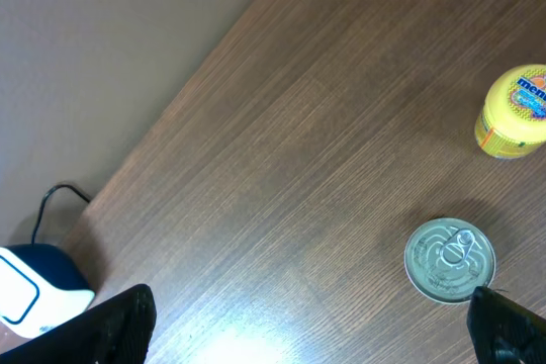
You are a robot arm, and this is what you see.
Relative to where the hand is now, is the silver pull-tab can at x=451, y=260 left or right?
The answer is right.
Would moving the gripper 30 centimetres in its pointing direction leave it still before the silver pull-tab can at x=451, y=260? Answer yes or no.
No
